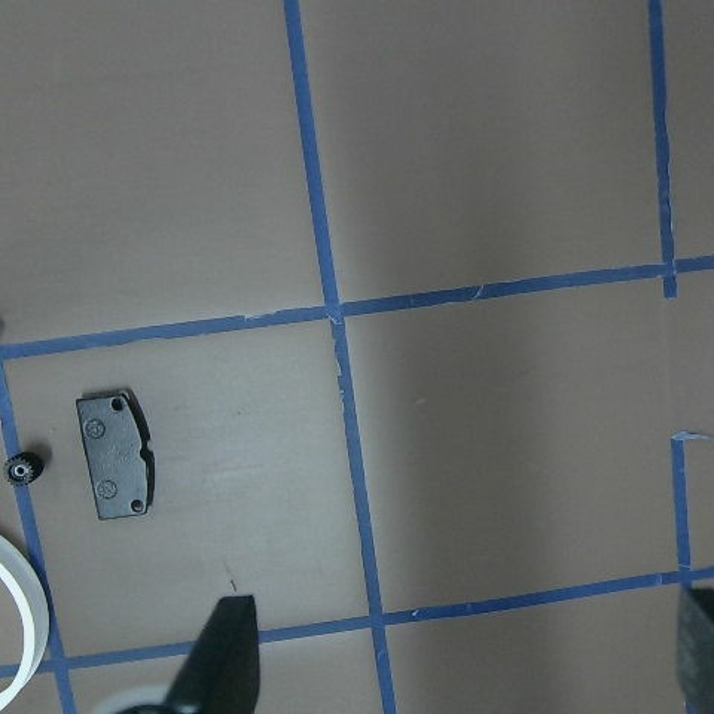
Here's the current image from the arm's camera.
Is the small black bearing gear sitting left or right of the fingertips? left
How much farther forward along the gripper's axis is the small black bearing gear than the fingertips, in centimetres? Just the number. 30.9
